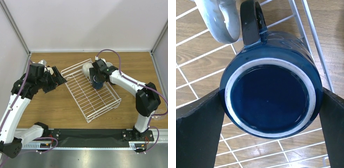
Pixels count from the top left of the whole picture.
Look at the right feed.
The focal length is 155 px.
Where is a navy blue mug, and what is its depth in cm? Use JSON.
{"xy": [269, 99], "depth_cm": 12.0}
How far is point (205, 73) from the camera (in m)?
0.255
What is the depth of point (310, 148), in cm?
27.1
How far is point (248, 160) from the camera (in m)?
0.289
